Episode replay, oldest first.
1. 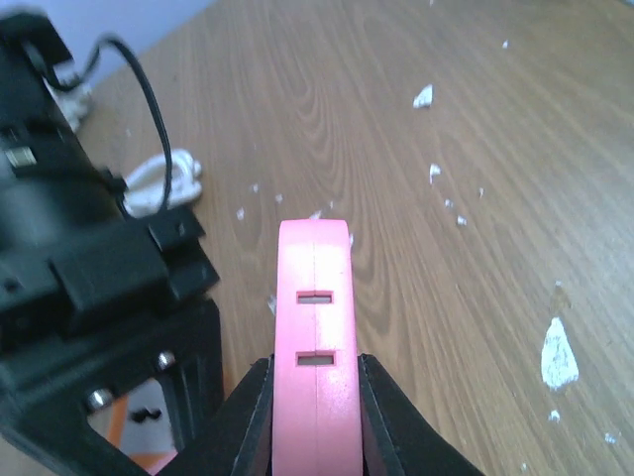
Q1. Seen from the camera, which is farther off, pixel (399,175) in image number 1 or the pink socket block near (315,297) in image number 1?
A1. pixel (399,175) in image number 1

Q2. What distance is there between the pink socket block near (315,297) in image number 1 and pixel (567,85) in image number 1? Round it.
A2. 9 inches

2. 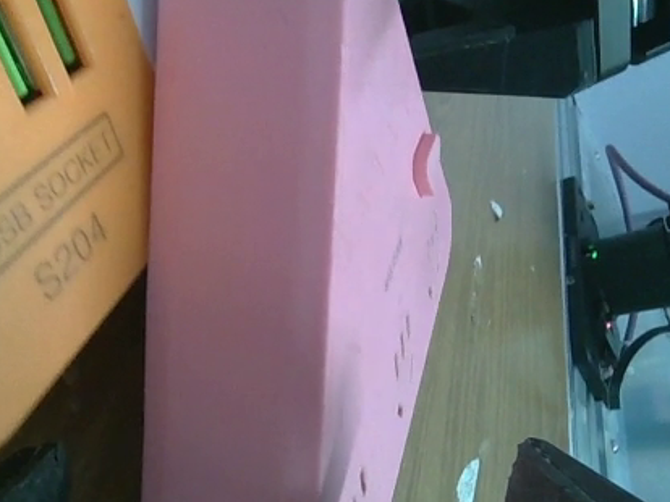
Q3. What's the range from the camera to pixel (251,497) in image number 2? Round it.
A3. 3 inches

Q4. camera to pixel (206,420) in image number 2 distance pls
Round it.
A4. 3 inches

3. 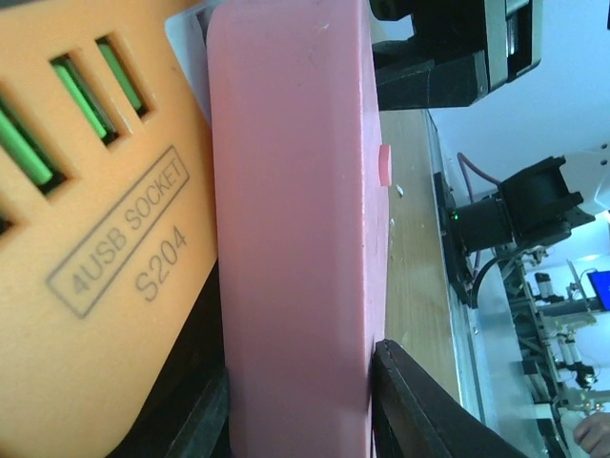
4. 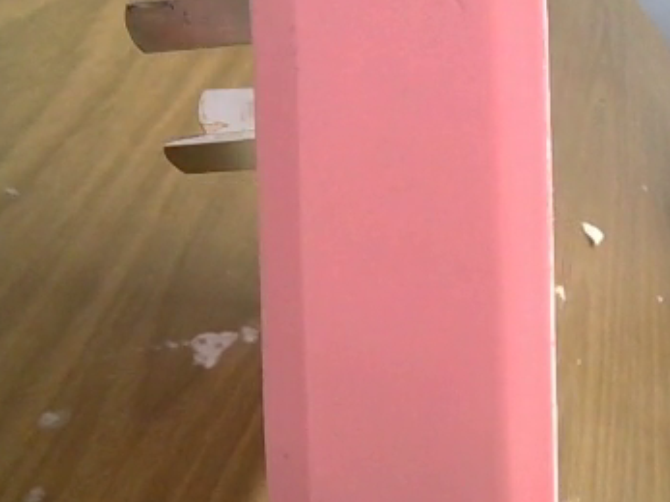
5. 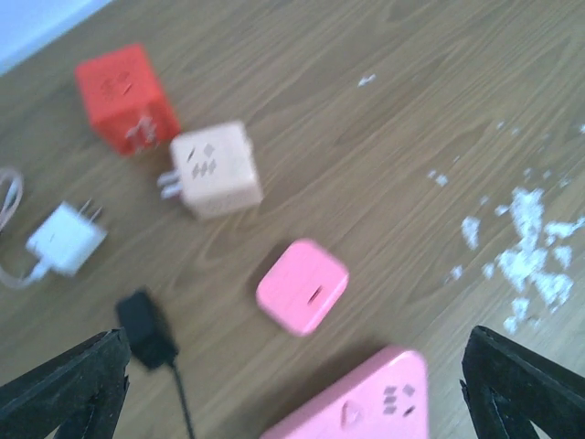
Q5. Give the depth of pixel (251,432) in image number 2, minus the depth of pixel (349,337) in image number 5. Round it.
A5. -8 inches

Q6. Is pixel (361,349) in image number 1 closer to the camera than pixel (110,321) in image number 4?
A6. no

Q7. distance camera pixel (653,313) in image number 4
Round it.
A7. 14 inches

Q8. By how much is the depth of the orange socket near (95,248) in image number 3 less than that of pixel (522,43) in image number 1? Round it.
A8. 7 inches

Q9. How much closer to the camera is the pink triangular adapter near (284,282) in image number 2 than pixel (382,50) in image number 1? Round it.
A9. 8 inches

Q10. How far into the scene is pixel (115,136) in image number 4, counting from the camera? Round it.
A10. 8 inches

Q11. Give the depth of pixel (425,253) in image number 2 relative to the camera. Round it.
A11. 6 inches

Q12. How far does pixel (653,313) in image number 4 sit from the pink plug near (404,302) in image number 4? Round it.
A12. 13 inches

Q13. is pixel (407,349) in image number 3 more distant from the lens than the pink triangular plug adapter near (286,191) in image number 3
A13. yes

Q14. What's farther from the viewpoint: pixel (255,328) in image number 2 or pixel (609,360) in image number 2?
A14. pixel (609,360) in image number 2

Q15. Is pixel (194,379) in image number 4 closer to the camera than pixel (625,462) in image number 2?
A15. yes

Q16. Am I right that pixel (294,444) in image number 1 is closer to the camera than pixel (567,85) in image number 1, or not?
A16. yes

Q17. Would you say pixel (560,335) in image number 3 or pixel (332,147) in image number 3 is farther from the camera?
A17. pixel (560,335) in image number 3

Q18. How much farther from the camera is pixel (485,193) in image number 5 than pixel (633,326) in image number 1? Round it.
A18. 7 inches

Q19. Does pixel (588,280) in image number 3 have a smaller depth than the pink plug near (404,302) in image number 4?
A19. no

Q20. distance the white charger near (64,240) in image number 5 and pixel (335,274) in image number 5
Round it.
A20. 9 inches

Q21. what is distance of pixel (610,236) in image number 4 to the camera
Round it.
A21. 15 inches

